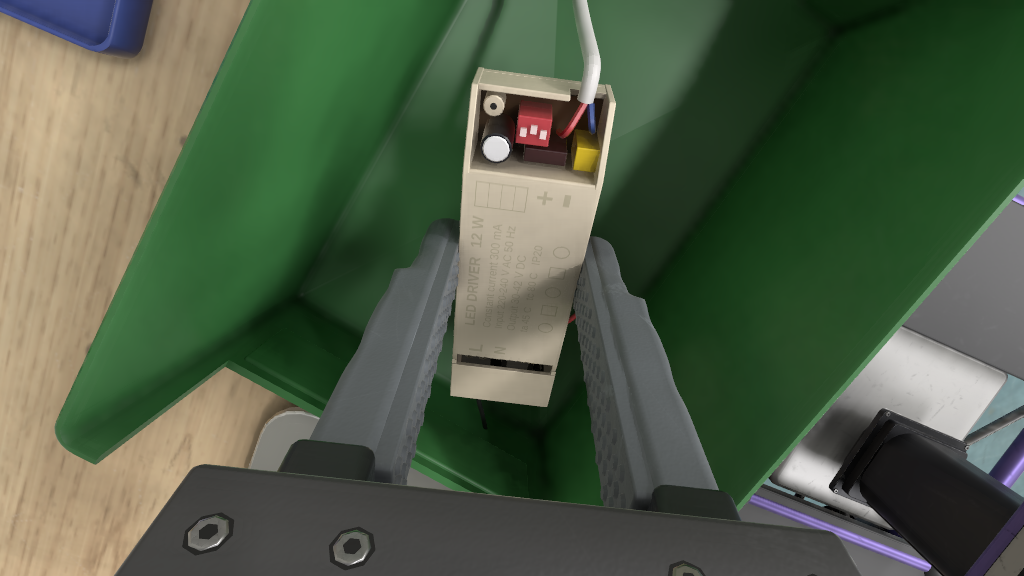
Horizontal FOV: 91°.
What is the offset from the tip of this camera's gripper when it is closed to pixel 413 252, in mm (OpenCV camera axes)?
(-47, -4, 61)

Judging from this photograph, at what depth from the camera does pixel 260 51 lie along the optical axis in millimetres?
101

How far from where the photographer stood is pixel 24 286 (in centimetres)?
23.6

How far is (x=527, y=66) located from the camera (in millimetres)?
209

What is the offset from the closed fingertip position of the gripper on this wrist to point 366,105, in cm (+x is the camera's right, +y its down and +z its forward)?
(-5.4, -5.2, 0.8)

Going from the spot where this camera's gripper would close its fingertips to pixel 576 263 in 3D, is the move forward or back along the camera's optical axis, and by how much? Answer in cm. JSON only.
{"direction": "back", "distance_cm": 2.0}

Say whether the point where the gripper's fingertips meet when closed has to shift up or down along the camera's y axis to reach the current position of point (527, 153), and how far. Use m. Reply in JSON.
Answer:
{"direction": "up", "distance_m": 0.024}

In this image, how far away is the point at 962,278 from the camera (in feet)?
1.838

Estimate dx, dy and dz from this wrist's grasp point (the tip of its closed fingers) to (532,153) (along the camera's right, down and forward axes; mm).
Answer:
(3, -24, -33)

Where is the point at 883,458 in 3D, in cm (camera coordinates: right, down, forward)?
(43.0, 19.7, 58.1)

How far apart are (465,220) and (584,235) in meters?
0.034

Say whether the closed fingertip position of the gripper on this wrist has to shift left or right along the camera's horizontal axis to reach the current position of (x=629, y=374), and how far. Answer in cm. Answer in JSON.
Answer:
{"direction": "right", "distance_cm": 2.2}

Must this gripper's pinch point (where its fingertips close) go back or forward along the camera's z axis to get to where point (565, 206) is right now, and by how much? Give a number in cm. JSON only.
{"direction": "back", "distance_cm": 3.1}

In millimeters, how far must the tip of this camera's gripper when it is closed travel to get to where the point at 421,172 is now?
77

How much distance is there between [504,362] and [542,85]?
0.098 meters

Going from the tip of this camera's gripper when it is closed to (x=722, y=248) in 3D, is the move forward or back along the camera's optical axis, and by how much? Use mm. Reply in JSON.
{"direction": "forward", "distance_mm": 27}

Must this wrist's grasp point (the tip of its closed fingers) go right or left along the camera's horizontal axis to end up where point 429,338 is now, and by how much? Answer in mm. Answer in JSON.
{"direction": "left", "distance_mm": 20}

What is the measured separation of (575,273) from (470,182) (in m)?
0.042

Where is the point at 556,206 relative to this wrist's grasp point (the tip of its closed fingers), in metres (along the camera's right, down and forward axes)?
(0.010, -0.010, -0.031)

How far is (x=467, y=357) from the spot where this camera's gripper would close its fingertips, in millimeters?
47
